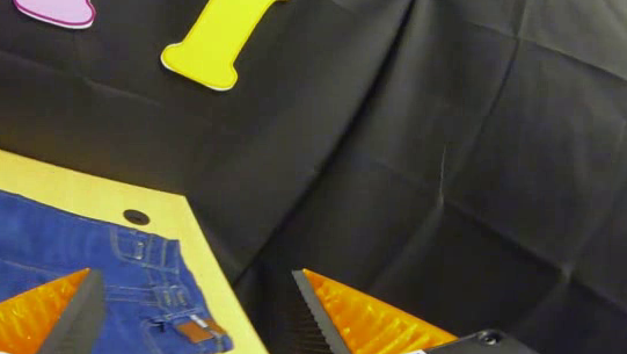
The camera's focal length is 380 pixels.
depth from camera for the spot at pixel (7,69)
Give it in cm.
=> 44.0 centimetres.
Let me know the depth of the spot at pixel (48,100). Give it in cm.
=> 51.7 centimetres.
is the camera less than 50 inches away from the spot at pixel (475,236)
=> Yes.
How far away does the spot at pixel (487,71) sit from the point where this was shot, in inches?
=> 28.8 inches.
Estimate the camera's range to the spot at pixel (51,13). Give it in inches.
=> 16.6 inches.
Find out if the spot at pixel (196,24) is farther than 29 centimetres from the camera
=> Yes.
